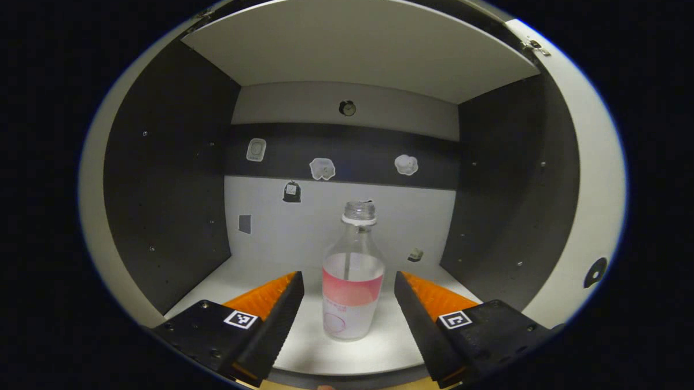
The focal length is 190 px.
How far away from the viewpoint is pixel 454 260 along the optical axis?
31.3 centimetres

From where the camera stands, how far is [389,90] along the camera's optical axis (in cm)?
30.1

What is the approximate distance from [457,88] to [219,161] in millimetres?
474

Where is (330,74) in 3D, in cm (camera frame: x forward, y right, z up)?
(27.0, -3.1, 24.9)

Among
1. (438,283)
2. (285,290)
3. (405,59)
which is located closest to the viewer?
(285,290)

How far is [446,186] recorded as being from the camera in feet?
1.103

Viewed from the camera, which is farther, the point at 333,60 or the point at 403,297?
the point at 333,60

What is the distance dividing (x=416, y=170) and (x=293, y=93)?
0.949ft

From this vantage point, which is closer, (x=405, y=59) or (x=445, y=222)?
(x=405, y=59)

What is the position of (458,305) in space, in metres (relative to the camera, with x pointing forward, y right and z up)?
(0.080, 0.069, -0.078)

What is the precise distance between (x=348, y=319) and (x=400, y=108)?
0.382 metres

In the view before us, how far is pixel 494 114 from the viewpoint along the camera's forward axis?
0.211 metres

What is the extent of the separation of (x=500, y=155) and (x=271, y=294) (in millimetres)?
352

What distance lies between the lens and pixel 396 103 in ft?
1.004

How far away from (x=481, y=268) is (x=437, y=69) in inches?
14.97

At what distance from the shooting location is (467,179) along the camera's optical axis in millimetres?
306

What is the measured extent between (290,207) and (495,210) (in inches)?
13.95

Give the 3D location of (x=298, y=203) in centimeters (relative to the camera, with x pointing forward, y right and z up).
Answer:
(32.6, -8.8, -1.7)

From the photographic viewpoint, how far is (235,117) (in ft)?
0.953

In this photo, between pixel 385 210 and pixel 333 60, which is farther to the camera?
pixel 385 210

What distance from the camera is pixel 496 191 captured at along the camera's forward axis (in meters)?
0.224

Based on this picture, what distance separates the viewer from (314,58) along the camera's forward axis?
21.2 centimetres

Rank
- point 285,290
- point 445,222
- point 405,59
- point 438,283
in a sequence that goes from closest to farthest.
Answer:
point 285,290
point 405,59
point 438,283
point 445,222
